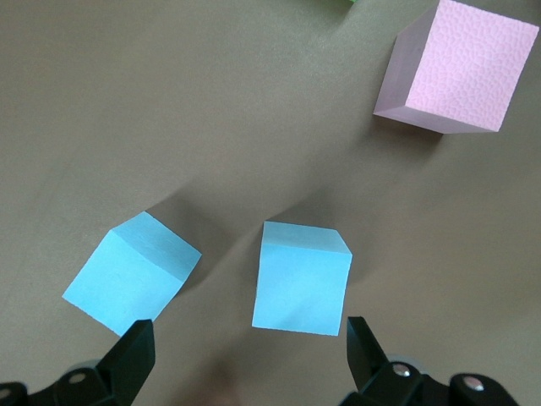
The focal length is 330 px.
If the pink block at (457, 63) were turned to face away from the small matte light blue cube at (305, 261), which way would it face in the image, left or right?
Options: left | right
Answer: right
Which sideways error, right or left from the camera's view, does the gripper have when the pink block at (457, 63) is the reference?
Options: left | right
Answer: left
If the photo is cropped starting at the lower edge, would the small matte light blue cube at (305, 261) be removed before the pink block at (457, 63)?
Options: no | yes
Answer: yes
